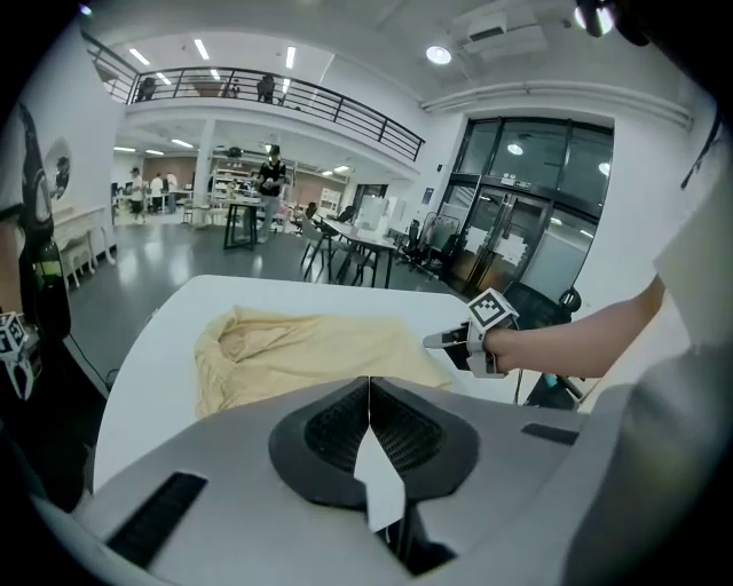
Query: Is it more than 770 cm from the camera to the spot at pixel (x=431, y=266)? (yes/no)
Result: no
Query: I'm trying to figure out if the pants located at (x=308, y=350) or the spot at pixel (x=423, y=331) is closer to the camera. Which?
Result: pants located at (x=308, y=350)
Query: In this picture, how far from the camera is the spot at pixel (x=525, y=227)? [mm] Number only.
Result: 2561
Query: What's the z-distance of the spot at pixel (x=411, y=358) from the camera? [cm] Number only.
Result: 37.8
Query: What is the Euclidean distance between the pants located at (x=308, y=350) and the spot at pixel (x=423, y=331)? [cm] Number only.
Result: 34.4
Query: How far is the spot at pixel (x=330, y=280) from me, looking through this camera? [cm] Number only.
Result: 236.2
